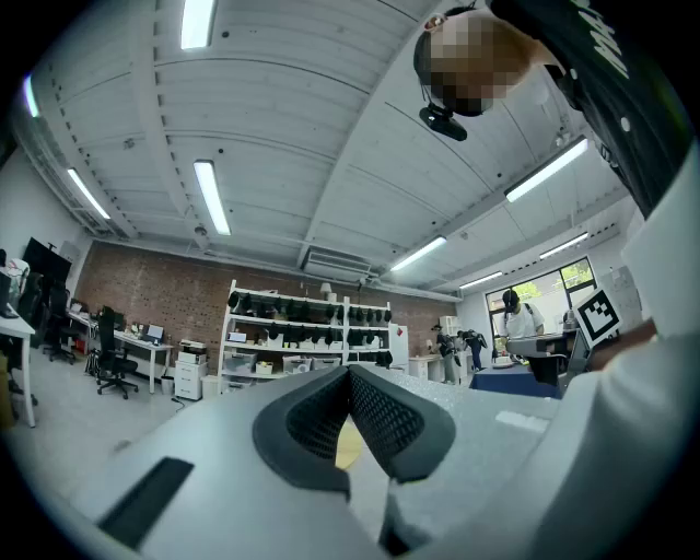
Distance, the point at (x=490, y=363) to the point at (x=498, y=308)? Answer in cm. 187.9 centimetres
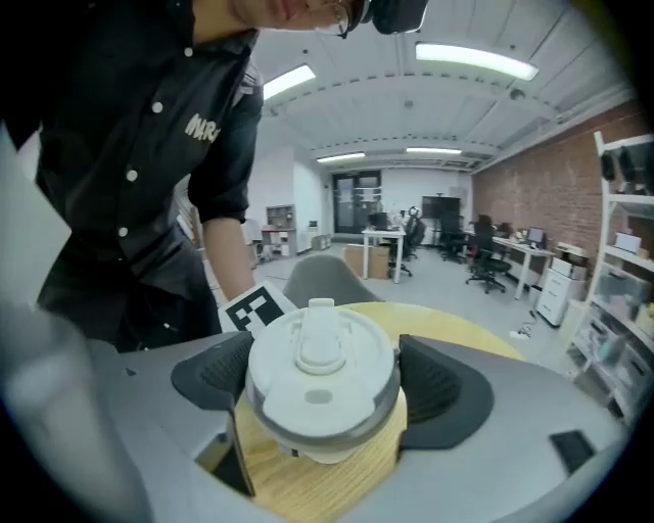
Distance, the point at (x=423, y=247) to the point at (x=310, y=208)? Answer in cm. 382.2 centimetres
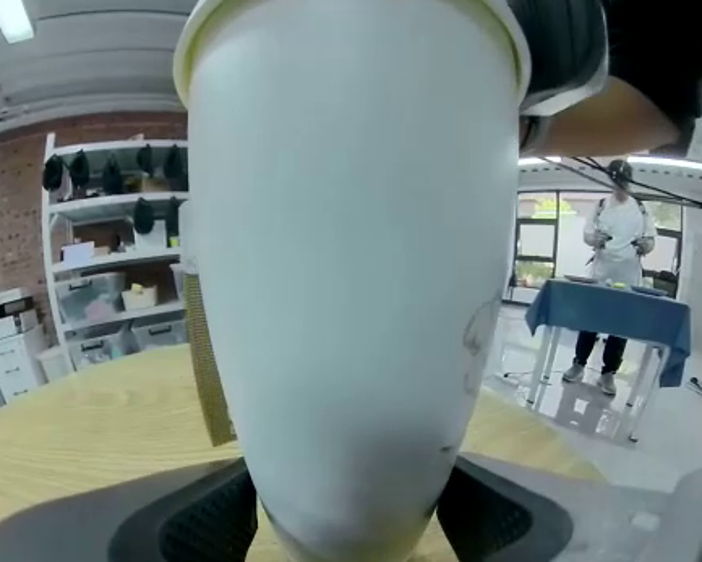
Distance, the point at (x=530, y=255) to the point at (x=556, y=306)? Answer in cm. 496.7 centimetres
